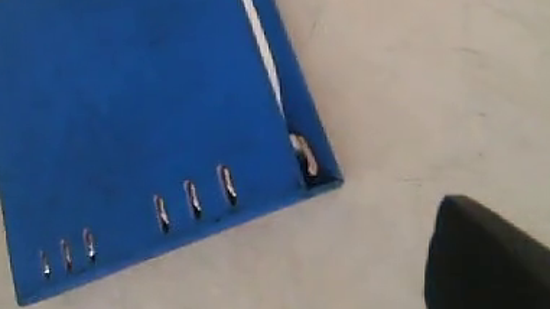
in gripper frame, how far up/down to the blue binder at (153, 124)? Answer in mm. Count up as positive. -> -45
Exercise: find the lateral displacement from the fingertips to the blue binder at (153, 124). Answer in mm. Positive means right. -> -13
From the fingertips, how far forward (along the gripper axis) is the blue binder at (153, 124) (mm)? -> 151
